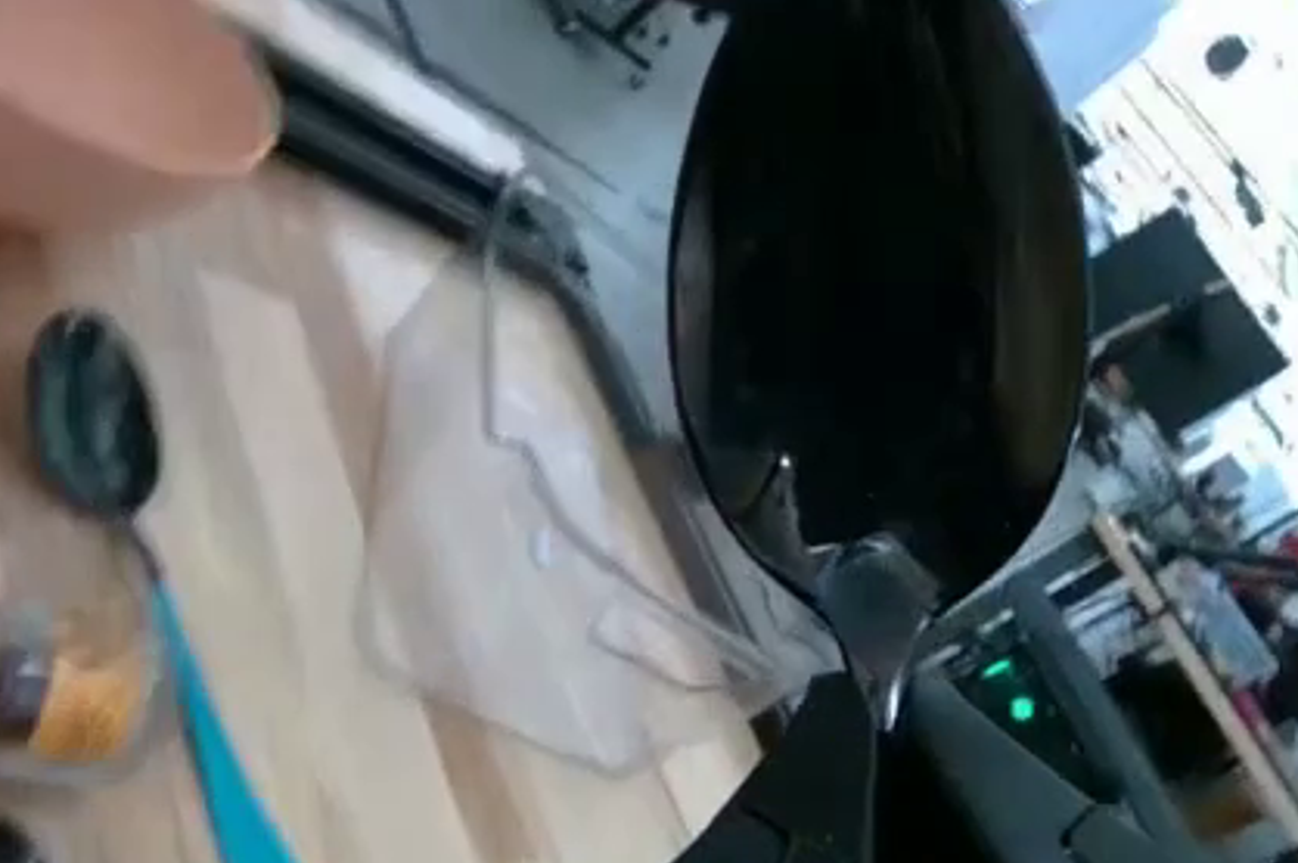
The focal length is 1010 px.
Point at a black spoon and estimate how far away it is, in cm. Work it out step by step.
Position in the image: (880, 299)
Edges: (675, 370), (1085, 370)
Apparent size = 1085 − 675 = 410 px
Real size ≈ 4.2 cm
Distance = focal length × real size / apparent size = 1010 × 4.2 / 410 = 10.3 cm
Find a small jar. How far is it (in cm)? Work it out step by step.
Position in the image: (23, 681)
Edges: (15, 779), (25, 602)
Apparent size = √((25 − 15)² + (779 − 602)²) = 177 px
Real size ≈ 4.3 cm
Distance = focal length × real size / apparent size = 1010 × 4.3 / 177 = 24.5 cm
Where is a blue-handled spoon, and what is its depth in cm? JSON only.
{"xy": [91, 423], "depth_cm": 30.7}
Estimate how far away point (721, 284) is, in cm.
10.4
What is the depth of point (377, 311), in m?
0.50
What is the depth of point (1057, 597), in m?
3.28
